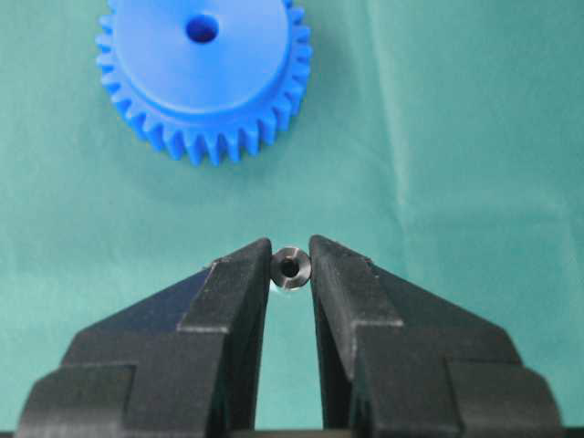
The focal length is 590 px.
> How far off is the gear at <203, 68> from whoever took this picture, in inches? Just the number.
9.0
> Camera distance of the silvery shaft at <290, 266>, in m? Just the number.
0.163
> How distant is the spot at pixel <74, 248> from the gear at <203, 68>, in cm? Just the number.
9.5
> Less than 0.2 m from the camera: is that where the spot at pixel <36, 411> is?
Yep
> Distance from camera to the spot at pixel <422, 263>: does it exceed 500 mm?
Nope
